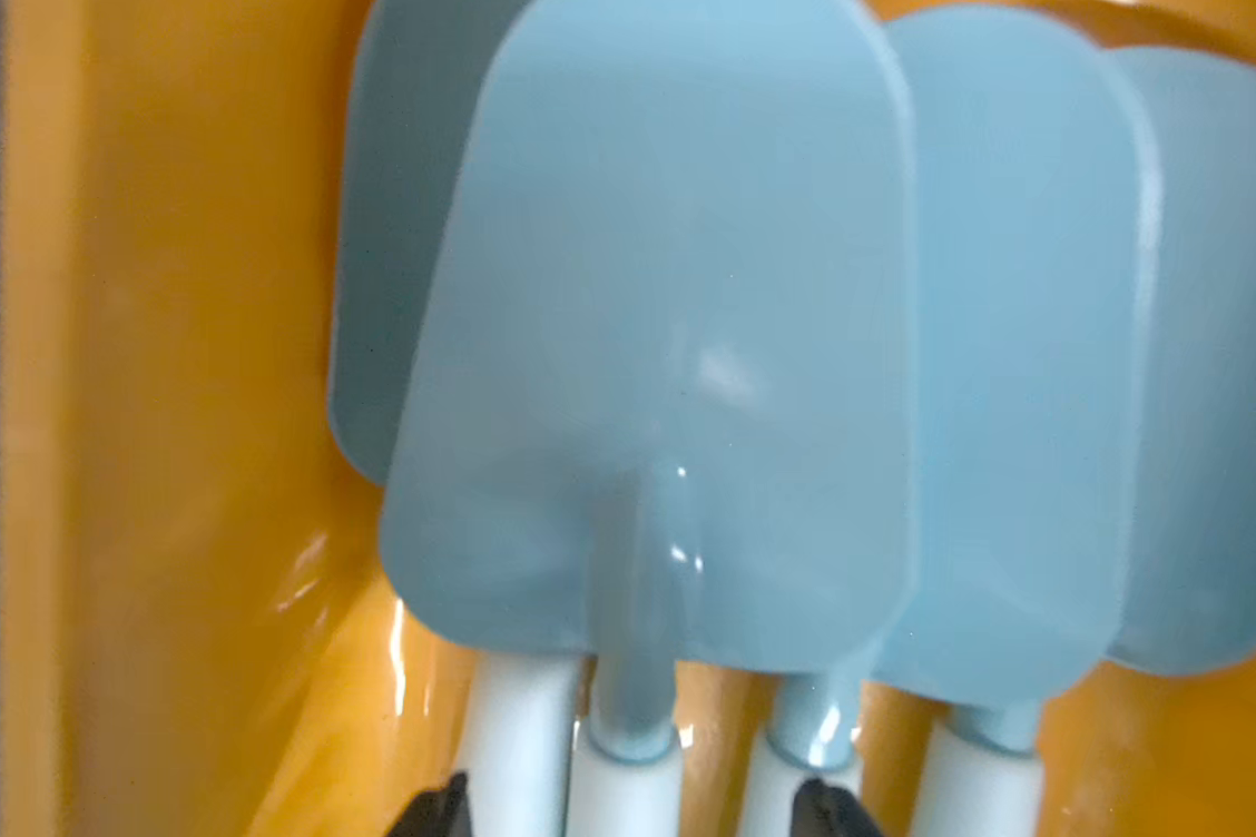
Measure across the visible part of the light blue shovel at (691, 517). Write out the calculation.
Actual size ≈ 6.4 cm
Opposite edges: (382, 517), (911, 517)
Apparent size = 911 − 382 = 529 px
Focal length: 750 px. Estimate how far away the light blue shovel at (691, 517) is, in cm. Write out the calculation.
Distance from the camera = focal length × actual size / apparent size = 750 × 6.4 / 529 = 9.1 cm
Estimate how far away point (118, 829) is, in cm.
7.1
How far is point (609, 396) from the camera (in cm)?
8.6
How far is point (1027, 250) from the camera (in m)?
0.083
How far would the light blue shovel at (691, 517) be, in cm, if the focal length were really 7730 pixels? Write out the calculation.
Distance from the camera = focal length × actual size / apparent size = 7730 × 6.4 / 529 = 93.5 cm
